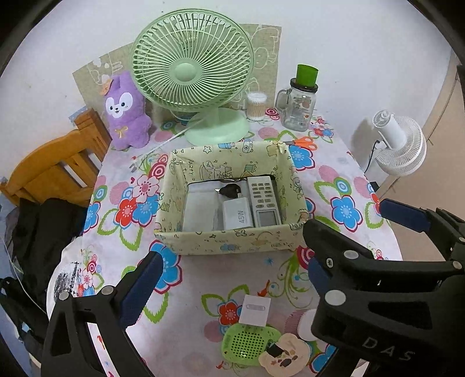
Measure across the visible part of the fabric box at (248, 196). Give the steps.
True size ≈ 19.4 cm
Edge pixels: (159, 201), (303, 193)
Size in the image = sqrt((303 - 159)^2 + (201 - 193)^2) = 144 px
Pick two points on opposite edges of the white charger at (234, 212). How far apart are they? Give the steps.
True size ≈ 4.5 cm
Edge pixels: (222, 214), (250, 211)
Size in the image = sqrt((250 - 222)^2 + (214 - 211)^2) = 28 px
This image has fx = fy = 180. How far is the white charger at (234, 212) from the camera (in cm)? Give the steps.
Distance from the camera = focal length * true size / size in the image = 180 * 4.5 / 28 = 28.9 cm
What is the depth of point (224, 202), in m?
0.299
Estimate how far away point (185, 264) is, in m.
0.276
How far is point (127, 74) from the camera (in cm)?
30.9
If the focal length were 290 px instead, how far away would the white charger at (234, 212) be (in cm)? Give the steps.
Distance from the camera = focal length * true size / size in the image = 290 * 4.5 / 28 = 46.6 cm
